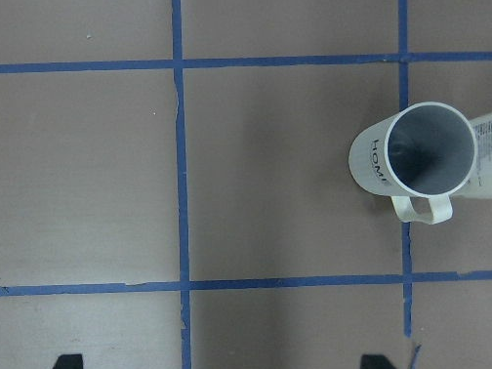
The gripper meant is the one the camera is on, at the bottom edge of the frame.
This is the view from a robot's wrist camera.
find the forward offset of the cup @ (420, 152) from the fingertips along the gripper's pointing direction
32.2cm

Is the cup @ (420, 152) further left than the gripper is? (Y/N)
N

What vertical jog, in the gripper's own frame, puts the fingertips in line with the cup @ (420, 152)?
7.4cm up

